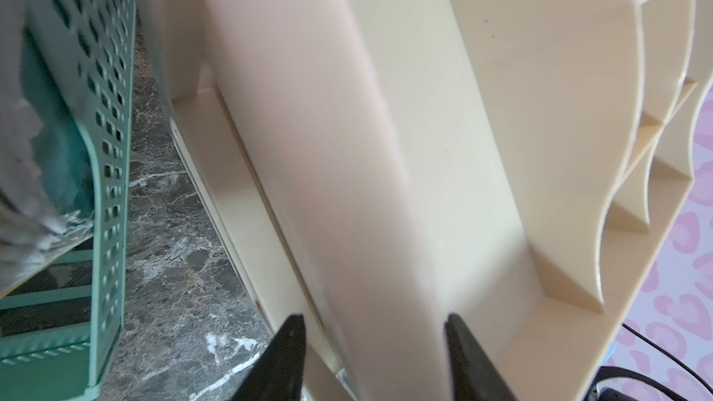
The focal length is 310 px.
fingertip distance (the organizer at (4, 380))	23.0 centimetres
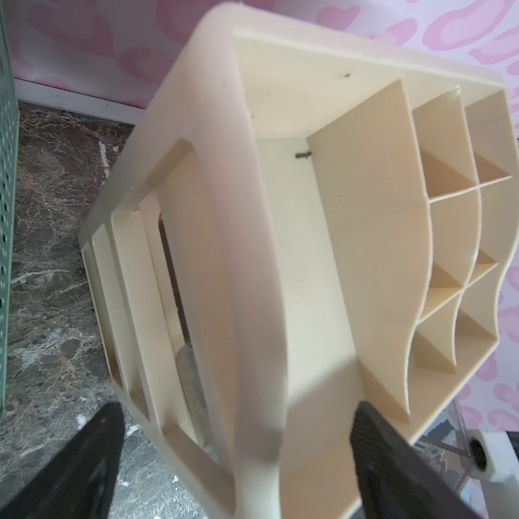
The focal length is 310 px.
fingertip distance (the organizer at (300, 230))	8.6 centimetres
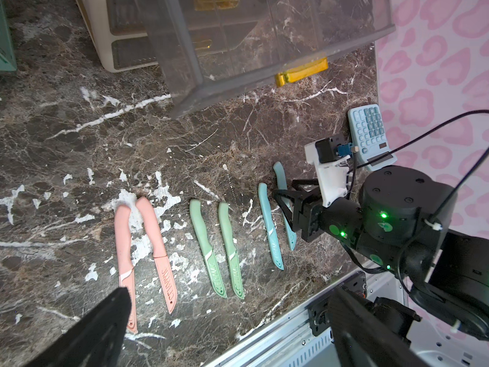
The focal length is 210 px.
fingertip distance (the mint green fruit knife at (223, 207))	24.4 centimetres
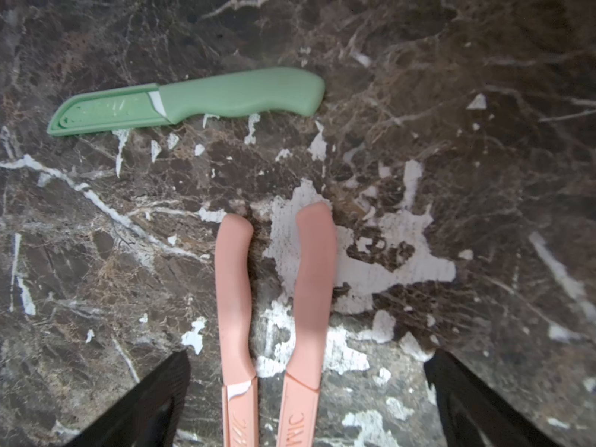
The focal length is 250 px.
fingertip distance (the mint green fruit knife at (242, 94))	11.7 centimetres
